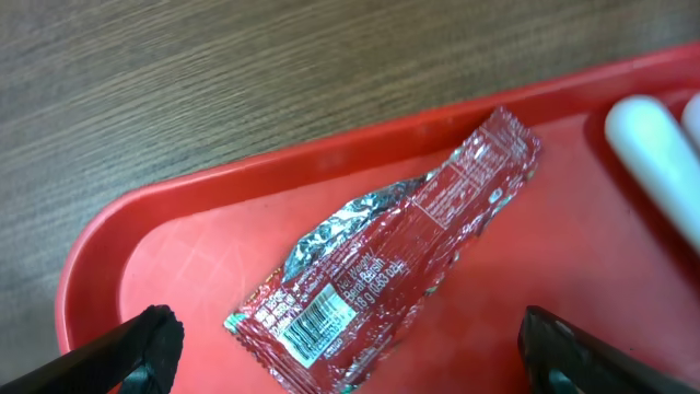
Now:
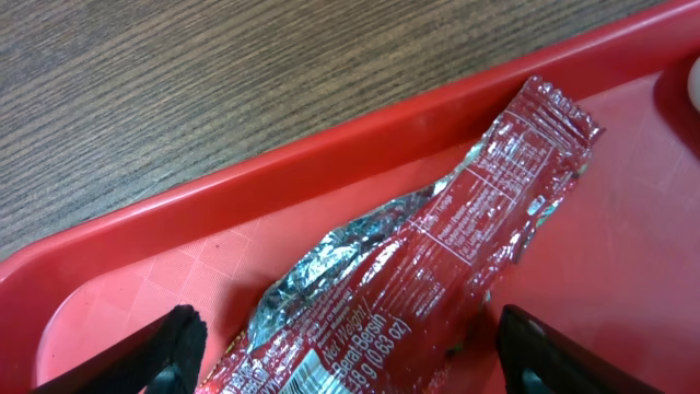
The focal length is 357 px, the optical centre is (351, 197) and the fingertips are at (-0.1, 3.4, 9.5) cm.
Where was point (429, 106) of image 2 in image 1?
[428, 120]
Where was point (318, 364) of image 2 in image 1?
[333, 293]
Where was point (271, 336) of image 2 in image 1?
[300, 272]
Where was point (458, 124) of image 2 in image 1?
[447, 134]
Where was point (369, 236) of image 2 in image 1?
[377, 207]
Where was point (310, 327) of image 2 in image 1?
[329, 267]
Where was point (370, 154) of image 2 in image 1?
[383, 149]
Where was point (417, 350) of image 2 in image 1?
[404, 284]
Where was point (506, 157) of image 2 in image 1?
[477, 159]
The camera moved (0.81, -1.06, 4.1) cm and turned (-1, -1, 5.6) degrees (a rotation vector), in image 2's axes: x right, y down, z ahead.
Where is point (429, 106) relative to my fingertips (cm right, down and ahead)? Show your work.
Same point in image 1: (428, 120)
Lens distortion: small
With the camera's turn undone = (428, 120) rotated by (1, 1, -5.6) degrees = (427, 106)
Disparity in x = 427 - 429 = -2 px, too small to triangulate
Depth ~ 8.7 cm
Right of the camera = (x - centre x) * depth / focal length = (429 - 351) * 8.7 / 357 = 1.9 cm
Down from the camera = (y - centre y) * depth / focal length = (106 - 197) * 8.7 / 357 = -2.2 cm
Offset = (right, down, depth) - fingertips = (1.9, -2.2, 8.7) - (-0.1, 3.4, 9.5) = (2.0, -5.6, -0.8) cm
Between the fingers? no
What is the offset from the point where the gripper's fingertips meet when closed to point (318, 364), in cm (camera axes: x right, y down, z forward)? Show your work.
Same point in image 1: (333, 293)
Lens distortion: small
With the camera's turn undone = (333, 293) rotated by (1, 1, -5.6) degrees = (348, 287)
Disparity in y = 287 - 364 = -77 px
Pixels from centre = 287 - 197 = 90 px
Depth = (focal length * move down - pixels from centre * move ahead) / disparity = (357 * (-1.06) - 90 * 4.1) / (-77) = (-378.42 - 369) / (-77) = -747.42 / (-77) = 9.7 cm
Right of the camera = (x - centre x) * depth / focal length = (318 - 351) * 9.7 / 357 = -0.9 cm
Down from the camera = (y - centre y) * depth / focal length = (364 - 197) * 9.7 / 357 = 4.5 cm
Offset = (right, down, depth) - fingertips = (-0.9, 4.5, 9.7) - (-0.1, 3.4, 9.5) = (-0.8, 1.1, 0.2) cm
Between the fingers? maybe
